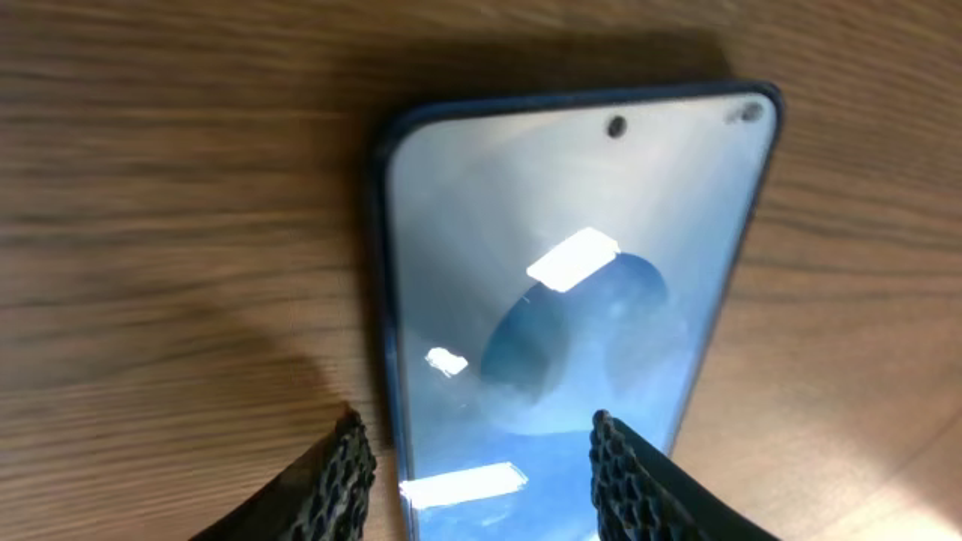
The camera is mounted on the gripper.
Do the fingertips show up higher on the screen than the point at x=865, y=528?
Yes.
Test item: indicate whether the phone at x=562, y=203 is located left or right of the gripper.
Confirmed: right.
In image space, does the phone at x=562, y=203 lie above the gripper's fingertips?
Yes.
